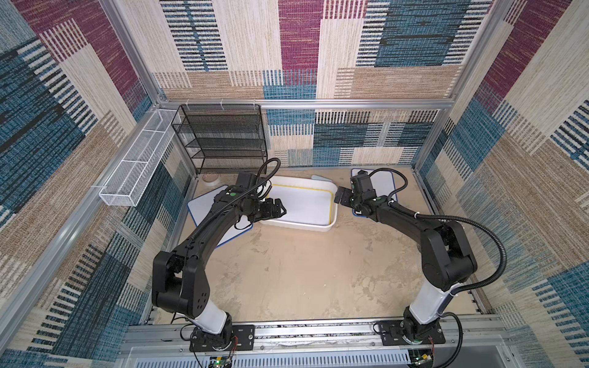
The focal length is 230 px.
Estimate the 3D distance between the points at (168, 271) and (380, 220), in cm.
54.9
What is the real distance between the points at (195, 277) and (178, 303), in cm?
7.1
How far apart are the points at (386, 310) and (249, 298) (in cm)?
48.3
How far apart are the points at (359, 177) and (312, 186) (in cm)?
39.8
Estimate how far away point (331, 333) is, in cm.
76.8
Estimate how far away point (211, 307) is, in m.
0.574
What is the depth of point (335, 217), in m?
0.958
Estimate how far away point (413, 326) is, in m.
0.661
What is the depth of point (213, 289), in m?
0.842
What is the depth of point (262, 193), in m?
0.743
